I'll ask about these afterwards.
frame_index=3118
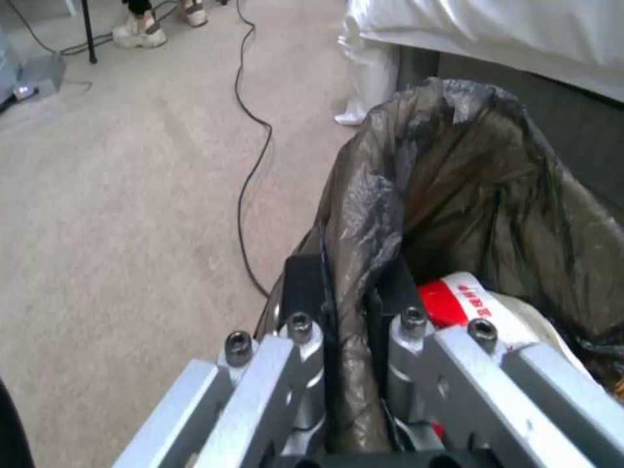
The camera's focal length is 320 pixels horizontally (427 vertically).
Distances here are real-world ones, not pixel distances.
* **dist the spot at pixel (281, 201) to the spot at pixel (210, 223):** 7.4 inches
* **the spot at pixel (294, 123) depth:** 41.0 inches
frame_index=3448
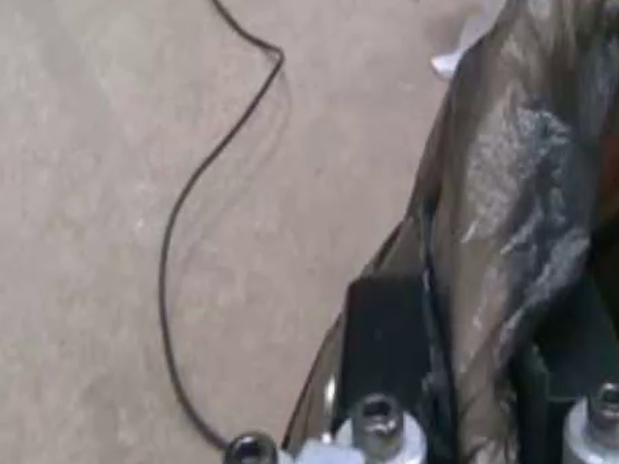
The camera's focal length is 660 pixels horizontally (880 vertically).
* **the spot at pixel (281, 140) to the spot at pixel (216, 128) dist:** 3.7 inches
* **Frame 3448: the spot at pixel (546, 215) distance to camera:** 5.0 inches
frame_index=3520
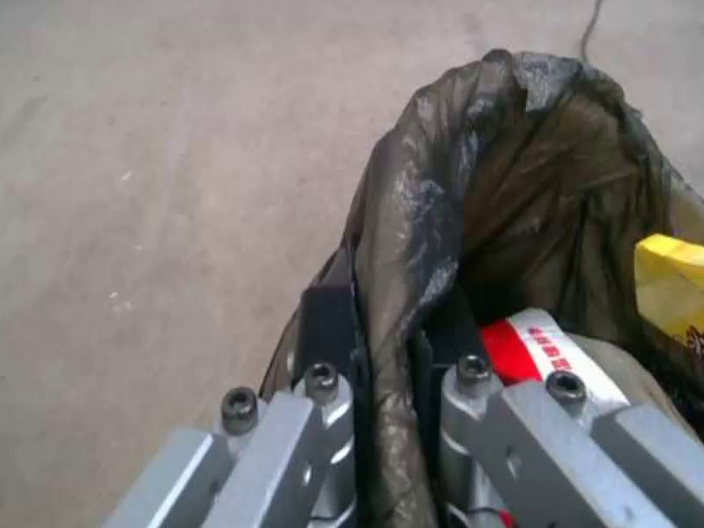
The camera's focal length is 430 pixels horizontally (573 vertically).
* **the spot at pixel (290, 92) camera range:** 40.9 inches
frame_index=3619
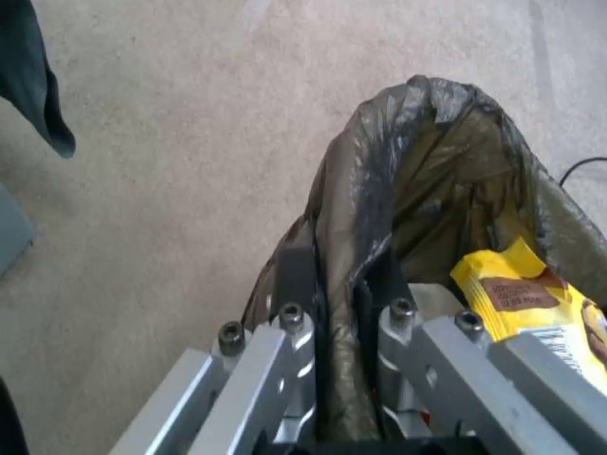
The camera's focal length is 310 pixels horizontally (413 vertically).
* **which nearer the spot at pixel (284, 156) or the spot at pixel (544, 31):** the spot at pixel (284, 156)
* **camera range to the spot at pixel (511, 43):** 36.0 inches
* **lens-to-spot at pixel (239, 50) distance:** 24.8 inches
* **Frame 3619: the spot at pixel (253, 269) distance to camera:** 18.0 inches
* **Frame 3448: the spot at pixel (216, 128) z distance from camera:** 35.7 inches
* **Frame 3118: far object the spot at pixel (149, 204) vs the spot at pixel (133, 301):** the spot at pixel (149, 204)
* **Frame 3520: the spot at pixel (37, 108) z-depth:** 40.9 inches
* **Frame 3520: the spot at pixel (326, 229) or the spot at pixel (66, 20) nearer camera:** the spot at pixel (326, 229)
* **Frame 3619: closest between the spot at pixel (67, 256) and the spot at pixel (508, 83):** the spot at pixel (67, 256)
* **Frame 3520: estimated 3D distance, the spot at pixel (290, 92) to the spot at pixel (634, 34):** 37.1 inches
